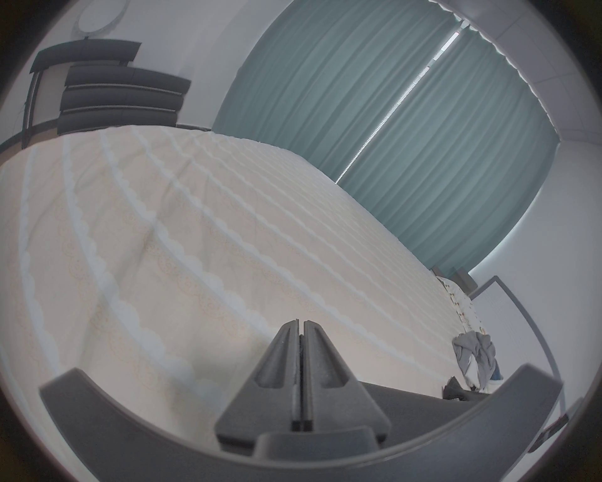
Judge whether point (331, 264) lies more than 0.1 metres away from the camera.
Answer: Yes
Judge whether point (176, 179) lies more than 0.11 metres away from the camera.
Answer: Yes
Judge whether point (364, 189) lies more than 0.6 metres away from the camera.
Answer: Yes
